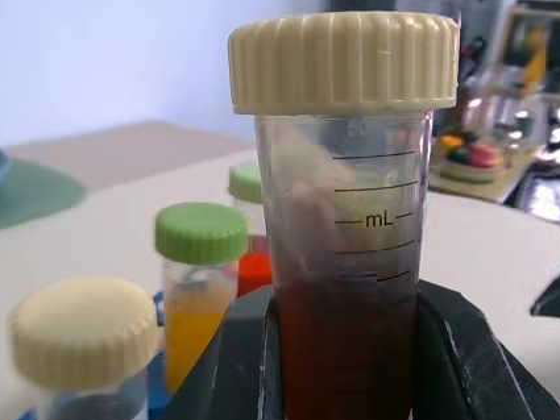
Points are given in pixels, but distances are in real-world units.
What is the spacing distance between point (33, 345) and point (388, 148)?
97mm

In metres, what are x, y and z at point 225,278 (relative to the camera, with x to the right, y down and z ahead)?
(-0.021, 0.027, 0.199)

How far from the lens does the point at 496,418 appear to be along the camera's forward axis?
59 millimetres

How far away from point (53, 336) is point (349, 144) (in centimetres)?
9.0

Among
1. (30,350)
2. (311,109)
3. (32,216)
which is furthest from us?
(32,216)

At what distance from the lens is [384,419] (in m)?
0.08

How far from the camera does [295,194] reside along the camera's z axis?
3.04 inches

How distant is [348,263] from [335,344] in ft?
0.04

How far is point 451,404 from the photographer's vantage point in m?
0.06

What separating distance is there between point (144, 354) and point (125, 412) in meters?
0.02

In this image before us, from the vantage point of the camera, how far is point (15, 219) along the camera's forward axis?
456 millimetres

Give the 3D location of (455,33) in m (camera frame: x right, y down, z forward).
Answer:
(0.025, -0.025, 0.075)

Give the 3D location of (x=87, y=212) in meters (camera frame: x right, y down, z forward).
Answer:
(-0.178, 0.003, 0.488)

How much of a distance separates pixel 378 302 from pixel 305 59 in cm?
3.6

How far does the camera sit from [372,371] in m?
0.08

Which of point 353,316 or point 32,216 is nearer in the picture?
point 353,316

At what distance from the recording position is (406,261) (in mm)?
78

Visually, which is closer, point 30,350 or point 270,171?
point 270,171

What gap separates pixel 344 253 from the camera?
76 millimetres

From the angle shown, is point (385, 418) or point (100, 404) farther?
point (100, 404)

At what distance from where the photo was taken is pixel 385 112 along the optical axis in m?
0.07

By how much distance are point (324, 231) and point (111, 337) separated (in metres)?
0.08

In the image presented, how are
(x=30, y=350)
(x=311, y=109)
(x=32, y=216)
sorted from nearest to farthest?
(x=311, y=109), (x=30, y=350), (x=32, y=216)
